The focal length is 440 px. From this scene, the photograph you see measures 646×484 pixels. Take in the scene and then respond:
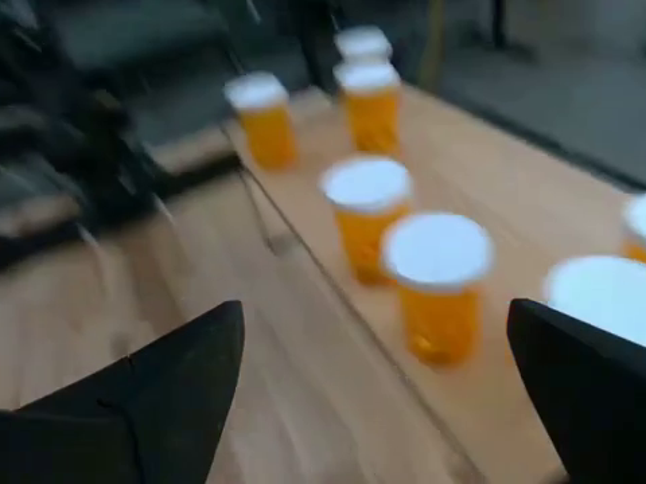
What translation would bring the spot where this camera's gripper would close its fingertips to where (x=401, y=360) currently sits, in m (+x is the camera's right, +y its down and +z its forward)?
(0.025, 0.042, 0.112)

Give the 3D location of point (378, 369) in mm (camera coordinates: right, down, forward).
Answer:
(49, 111, 379)

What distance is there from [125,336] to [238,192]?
0.253 meters

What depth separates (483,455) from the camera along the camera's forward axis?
178 millimetres

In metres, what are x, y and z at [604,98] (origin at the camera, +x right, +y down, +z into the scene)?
(1.440, -0.732, 2.143)

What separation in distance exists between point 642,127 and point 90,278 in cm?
230.4

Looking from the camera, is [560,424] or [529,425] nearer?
[560,424]

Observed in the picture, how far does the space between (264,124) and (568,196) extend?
0.239m

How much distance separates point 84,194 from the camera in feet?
2.165

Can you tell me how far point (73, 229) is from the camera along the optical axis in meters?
0.630

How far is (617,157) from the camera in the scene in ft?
5.919

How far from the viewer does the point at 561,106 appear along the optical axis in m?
2.167

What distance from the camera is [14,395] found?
17.59 inches

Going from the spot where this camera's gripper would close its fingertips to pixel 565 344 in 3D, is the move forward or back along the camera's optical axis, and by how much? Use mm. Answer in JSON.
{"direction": "back", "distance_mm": 28}

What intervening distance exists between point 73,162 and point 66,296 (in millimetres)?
181

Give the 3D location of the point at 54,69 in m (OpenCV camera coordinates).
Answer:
(-0.225, -0.145, 0.372)

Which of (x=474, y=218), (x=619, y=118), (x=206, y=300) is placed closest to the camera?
(x=474, y=218)

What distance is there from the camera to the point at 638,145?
1.836 meters

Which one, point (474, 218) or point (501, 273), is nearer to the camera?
point (501, 273)

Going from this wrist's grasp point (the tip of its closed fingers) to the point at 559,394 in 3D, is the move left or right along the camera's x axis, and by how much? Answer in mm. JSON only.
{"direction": "right", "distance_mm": 31}

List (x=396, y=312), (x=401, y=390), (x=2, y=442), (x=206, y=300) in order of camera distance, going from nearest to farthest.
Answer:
(x=2, y=442), (x=396, y=312), (x=401, y=390), (x=206, y=300)

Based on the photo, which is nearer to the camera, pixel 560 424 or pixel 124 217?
pixel 560 424

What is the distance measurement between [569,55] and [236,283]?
284.2cm

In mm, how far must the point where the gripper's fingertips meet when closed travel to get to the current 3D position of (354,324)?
319

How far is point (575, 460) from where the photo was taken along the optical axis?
7.9 centimetres

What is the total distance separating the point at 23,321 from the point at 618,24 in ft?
11.586

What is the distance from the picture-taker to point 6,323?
53.2 centimetres
